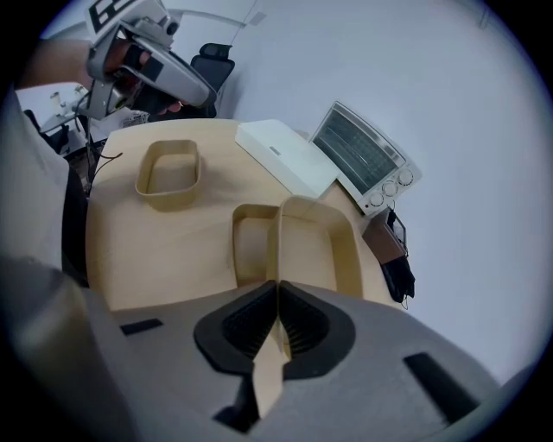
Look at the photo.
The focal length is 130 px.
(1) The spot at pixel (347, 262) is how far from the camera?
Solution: Around 154 millimeters.
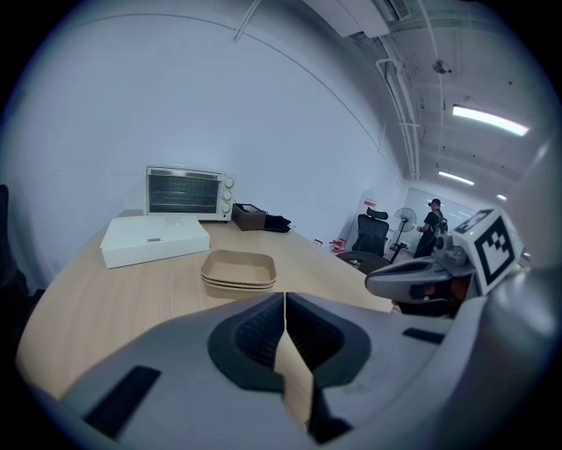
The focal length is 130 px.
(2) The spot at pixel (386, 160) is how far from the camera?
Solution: Around 2187 millimeters.
